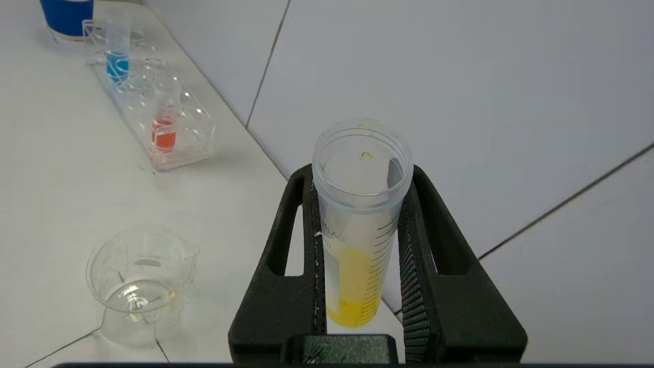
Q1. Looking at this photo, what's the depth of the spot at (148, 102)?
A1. 49.7 cm

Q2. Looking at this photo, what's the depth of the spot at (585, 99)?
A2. 26.8 cm

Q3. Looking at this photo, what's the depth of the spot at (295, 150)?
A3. 53.0 cm

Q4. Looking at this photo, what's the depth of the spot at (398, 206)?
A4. 11.1 cm

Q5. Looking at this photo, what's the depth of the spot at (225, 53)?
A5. 57.1 cm

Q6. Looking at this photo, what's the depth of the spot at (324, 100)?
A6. 45.6 cm

